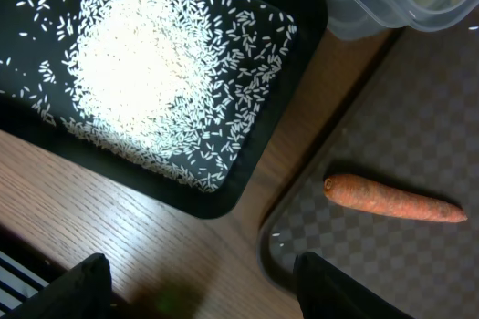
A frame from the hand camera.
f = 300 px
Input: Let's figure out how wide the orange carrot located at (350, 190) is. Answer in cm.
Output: ~2.3 cm.
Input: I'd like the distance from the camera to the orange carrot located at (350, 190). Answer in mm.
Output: ~239 mm.
